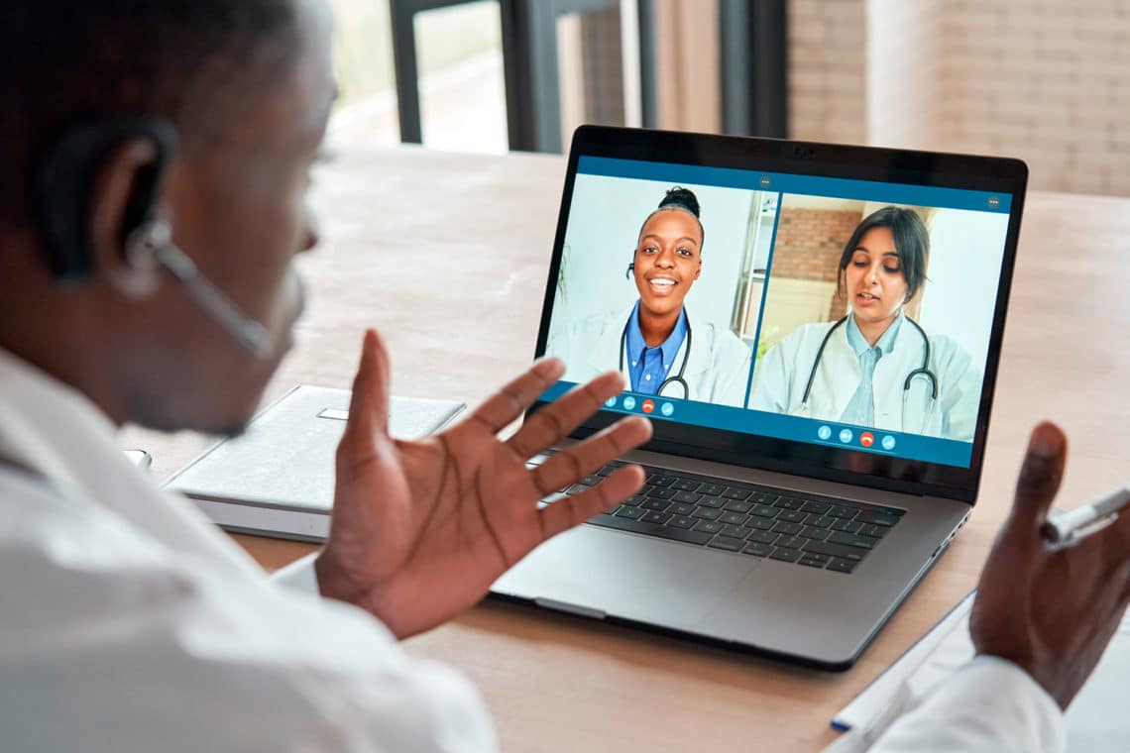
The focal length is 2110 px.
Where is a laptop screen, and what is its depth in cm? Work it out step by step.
Location: (784, 304)
Edges: (557, 269), (991, 334)
Size in pixels = sqrt((991 - 557)**2 + (334 - 269)**2) = 439 px
Actual size ~ 30.4 cm
Depth = focal length * actual size / size in pixels = 2110 * 30.4 / 439 = 146.1 cm
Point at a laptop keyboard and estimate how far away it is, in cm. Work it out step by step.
Location: (748, 518)
Edges: (548, 498), (884, 535)
Size in pixels = sqrt((884 - 548)**2 + (535 - 498)**2) = 338 px
Actual size ~ 22.4 cm
Depth = focal length * actual size / size in pixels = 2110 * 22.4 / 338 = 139.8 cm
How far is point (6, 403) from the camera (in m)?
1.00
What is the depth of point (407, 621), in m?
1.28
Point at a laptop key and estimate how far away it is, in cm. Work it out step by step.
Location: (651, 529)
Edges: (589, 520), (710, 539)
Size in pixels = sqrt((710 - 589)**2 + (539 - 520)**2) = 122 px
Actual size ~ 8.1 cm
Depth = focal length * actual size / size in pixels = 2110 * 8.1 / 122 = 140.1 cm
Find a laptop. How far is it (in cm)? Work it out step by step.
Location: (772, 379)
Edges: (709, 641), (831, 145)
Size in pixels = sqrt((831 - 709)**2 + (641 - 145)**2) = 511 px
Actual size ~ 34.8 cm
Depth = focal length * actual size / size in pixels = 2110 * 34.8 / 511 = 143.7 cm
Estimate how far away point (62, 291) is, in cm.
102.2
